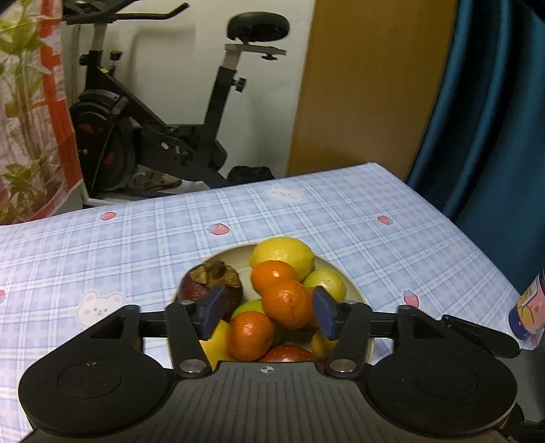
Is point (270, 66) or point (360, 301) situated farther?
point (270, 66)

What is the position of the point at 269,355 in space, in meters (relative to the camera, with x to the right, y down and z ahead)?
(0.001, 0.090, 0.166)

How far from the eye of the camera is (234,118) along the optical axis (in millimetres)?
1117

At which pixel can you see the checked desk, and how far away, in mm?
(136, 239), 308 mm

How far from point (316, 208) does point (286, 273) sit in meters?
0.22

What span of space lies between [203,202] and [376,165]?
1.377 ft

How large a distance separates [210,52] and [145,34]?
1.145 feet

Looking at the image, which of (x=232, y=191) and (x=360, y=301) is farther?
(x=232, y=191)

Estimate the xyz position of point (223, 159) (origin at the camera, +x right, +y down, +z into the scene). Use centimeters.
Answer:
(-18.0, -28.1, 100.1)

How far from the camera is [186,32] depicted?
832mm

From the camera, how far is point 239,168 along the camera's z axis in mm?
1238

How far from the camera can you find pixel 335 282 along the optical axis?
0.24m

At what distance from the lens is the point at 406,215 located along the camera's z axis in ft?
1.36

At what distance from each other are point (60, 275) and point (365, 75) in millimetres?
635

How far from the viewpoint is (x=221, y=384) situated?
5.2 cm

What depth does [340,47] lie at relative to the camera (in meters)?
0.40

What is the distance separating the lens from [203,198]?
391 millimetres

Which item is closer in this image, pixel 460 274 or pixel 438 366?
pixel 438 366
